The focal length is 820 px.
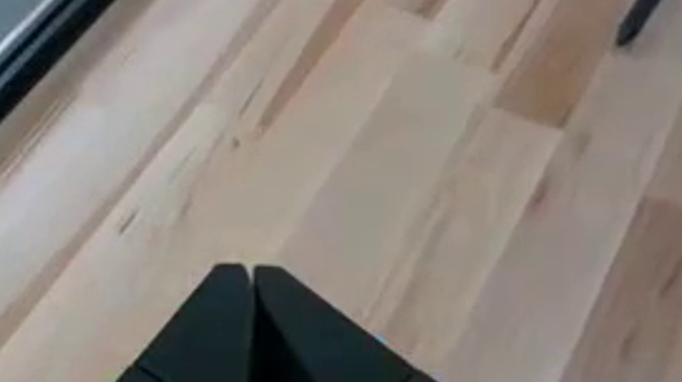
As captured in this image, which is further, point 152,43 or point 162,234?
point 152,43

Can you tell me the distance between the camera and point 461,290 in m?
0.393

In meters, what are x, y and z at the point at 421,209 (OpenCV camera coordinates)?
(0.037, 0.009, 0.416)

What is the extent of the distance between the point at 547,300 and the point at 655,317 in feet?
0.145

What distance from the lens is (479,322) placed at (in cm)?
38.4

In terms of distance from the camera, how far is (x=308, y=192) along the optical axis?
16.62 inches

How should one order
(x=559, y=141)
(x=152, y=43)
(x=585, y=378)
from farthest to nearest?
(x=152, y=43) → (x=559, y=141) → (x=585, y=378)

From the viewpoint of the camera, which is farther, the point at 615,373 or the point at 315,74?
the point at 315,74

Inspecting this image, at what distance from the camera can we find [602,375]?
1.216 feet

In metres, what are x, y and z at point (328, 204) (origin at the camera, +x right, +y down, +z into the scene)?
(-0.008, 0.007, 0.418)

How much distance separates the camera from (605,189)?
0.423 meters

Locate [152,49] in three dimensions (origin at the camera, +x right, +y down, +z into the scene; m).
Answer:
(-0.114, -0.086, 0.480)

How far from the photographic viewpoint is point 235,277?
10.1 cm

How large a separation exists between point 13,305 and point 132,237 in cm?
6.8

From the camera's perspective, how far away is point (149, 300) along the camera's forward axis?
0.388 m

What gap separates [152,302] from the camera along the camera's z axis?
38.7 centimetres

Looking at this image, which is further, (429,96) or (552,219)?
(429,96)

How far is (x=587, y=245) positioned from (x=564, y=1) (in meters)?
0.163

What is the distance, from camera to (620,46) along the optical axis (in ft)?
1.563

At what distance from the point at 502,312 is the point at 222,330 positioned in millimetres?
316

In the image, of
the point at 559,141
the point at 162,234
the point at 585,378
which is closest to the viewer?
the point at 585,378

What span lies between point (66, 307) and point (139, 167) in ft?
0.290

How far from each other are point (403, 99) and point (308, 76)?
0.055m
